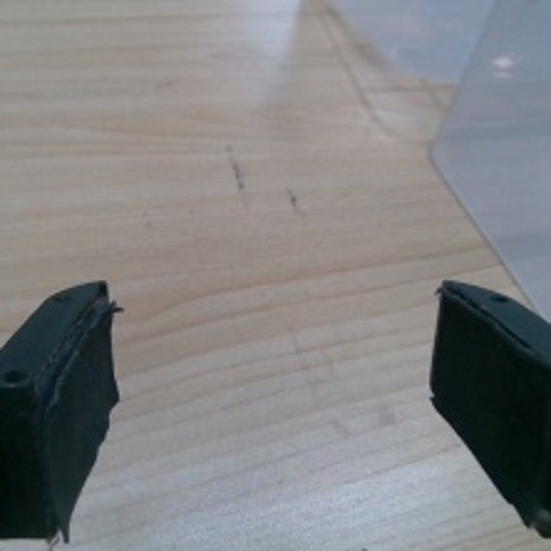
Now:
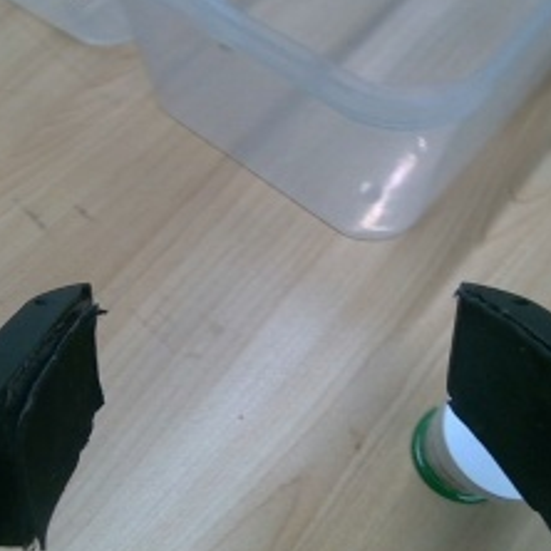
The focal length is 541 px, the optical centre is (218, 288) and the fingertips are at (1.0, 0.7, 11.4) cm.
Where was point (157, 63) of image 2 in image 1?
[461, 123]
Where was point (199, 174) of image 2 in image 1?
[446, 243]
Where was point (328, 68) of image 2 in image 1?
out of view
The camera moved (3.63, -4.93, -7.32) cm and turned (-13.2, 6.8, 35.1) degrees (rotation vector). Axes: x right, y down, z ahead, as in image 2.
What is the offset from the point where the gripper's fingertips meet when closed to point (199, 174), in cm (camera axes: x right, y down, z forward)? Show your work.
Match in image 1: (446, 243)
Lens distortion: small
Without the rotation = (446, 243) rotated by (13.2, -6.8, -35.1) degrees = (284, 13)
Shift in y = 13 - 174 = -161 px
Pixels from centre = 13 - 288 = -275 px
Depth = (focal length * move down - pixels from centre * move ahead) / shift = (541 * (-4.93) - (-275) * (-7.32)) / (-161) = (-2667.13 - 2013) / (-161) = -4680.13 / (-161) = 29.1 cm
Right of the camera = (x - centre x) * depth / focal length = (199 - 218) * 29.1 / 541 = -1.0 cm
Down from the camera = (y - centre y) * depth / focal length = (174 - 288) * 29.1 / 541 = -6.1 cm
Offset = (right, down, depth) - fingertips = (-1.0, -6.1, 29.1) - (1.0, 0.7, 11.4) = (-2.0, -6.8, 17.7) cm
Would closing now pinch that exact spot? no
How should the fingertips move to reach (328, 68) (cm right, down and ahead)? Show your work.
Match in image 1: out of view, so can't triangulate
Estimated depth ~ 18.5 cm
Right of the camera = (x - centre x) * depth / focal length = (328 - 218) * 18.5 / 541 = 3.8 cm
Down from the camera = (y - centre y) * depth / focal length = (68 - 288) * 18.5 / 541 = -7.5 cm
Offset = (right, down, depth) - fingertips = (3.8, -7.5, 18.5) - (1.0, 0.7, 11.4) = (2.8, -8.2, 7.1) cm
Would closing now pinch that exact spot? no
